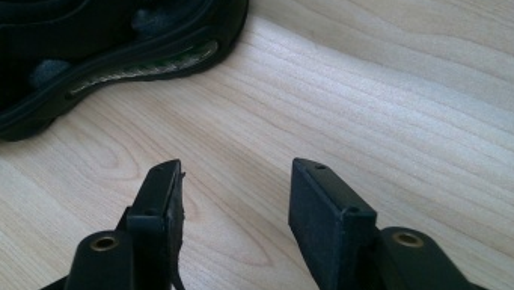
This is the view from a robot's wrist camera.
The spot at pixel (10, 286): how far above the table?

It's 0.0 centimeters up.

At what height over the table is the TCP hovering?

The tips are 4.2 centimeters up.

